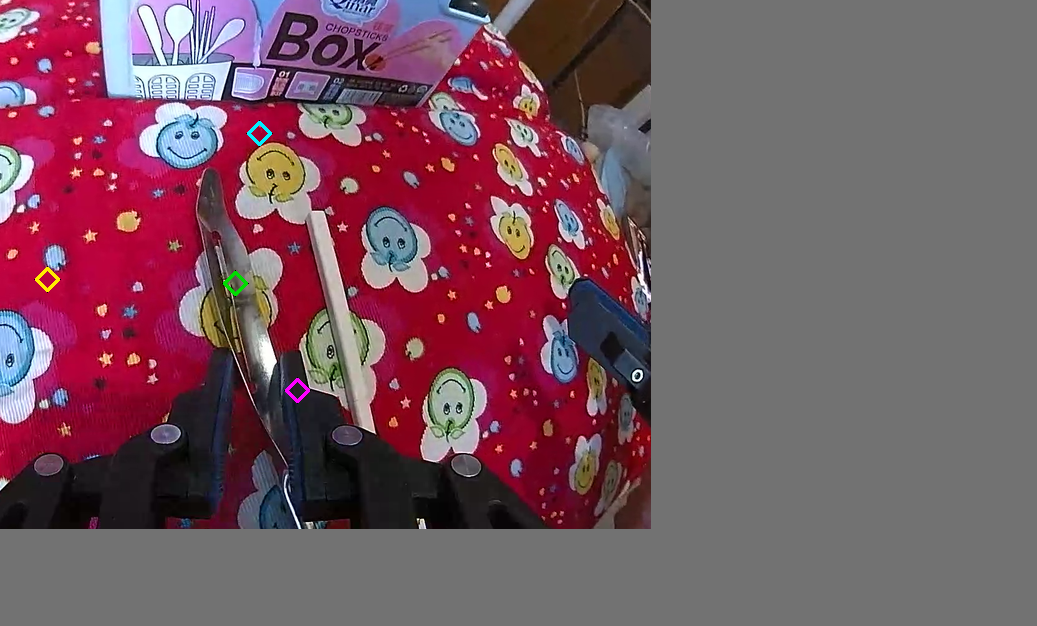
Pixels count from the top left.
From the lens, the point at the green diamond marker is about 132 mm away.
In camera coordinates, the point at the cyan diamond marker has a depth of 163 mm.
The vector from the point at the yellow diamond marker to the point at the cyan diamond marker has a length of 108 mm.
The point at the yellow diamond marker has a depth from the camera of 108 mm.
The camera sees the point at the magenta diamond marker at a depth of 97 mm.
